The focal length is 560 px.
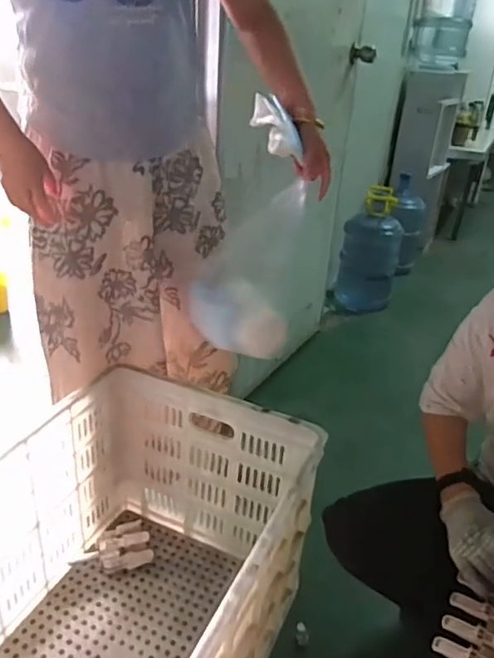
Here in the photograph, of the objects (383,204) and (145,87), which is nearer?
(145,87)

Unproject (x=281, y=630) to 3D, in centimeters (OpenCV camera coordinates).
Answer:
(6.6, 58.8, 107.1)

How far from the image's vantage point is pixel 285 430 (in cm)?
104.2

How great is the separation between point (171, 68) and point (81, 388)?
0.600 metres

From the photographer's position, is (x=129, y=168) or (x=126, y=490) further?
(x=126, y=490)

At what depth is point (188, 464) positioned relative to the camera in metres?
1.175

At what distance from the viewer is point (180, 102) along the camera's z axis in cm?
97.1

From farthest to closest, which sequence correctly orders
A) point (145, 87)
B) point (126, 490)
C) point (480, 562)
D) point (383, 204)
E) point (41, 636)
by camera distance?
point (383, 204)
point (126, 490)
point (41, 636)
point (145, 87)
point (480, 562)

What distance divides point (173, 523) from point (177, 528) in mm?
14

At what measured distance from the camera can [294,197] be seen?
1087 millimetres

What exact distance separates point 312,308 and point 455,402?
1058 mm

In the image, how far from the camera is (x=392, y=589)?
0.883 metres

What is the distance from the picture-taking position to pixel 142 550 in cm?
114.2

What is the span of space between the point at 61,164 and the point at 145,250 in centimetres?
20.5

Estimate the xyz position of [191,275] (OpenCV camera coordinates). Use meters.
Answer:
(-0.113, -0.107, 1.124)

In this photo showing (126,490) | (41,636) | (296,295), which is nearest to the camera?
(41,636)

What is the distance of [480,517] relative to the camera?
0.875 meters

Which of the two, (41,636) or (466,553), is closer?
(466,553)

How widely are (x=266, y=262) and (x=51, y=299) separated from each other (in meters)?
0.417

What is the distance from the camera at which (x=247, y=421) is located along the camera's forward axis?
1.065m

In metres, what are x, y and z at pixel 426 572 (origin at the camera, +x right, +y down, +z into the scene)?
(0.277, 0.378, 0.854)

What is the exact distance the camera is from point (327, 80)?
167.0 cm

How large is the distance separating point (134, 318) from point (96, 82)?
429 millimetres
